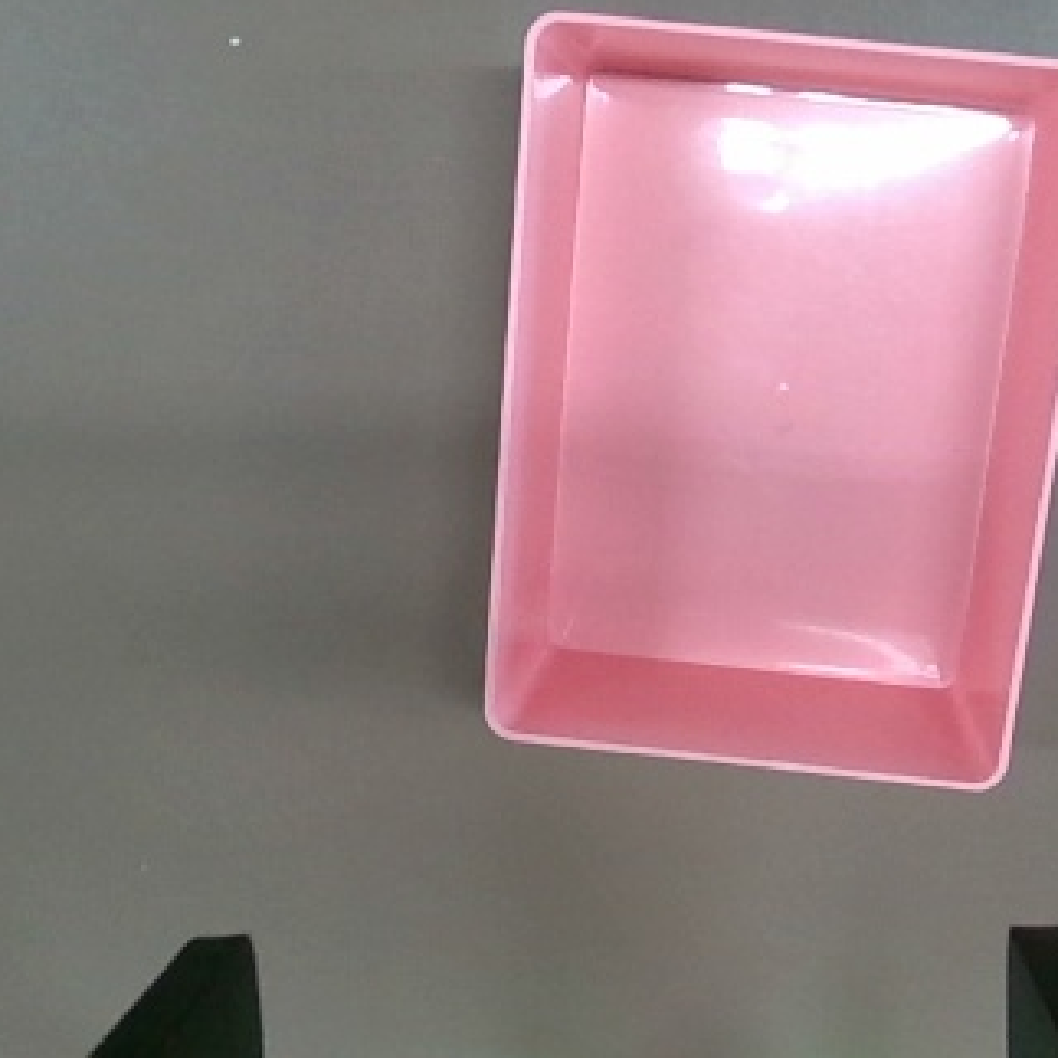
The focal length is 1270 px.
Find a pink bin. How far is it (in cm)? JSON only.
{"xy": [800, 253], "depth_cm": 63.2}
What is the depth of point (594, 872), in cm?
71.1
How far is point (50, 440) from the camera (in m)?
0.67
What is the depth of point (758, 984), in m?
0.72
